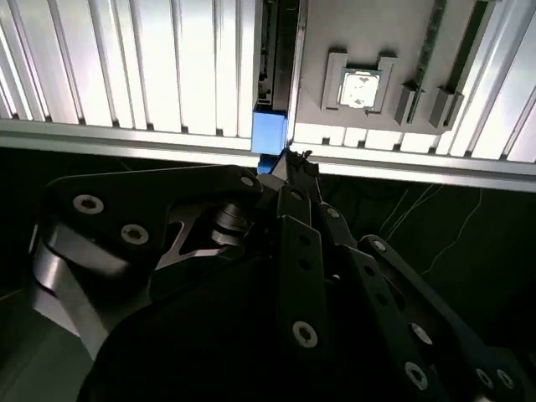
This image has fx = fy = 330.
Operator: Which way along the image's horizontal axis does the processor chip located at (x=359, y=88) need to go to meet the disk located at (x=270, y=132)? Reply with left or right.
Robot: Left
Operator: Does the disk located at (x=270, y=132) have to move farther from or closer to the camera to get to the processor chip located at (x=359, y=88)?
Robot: Farther
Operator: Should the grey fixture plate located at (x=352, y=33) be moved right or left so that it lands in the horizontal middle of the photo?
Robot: Left
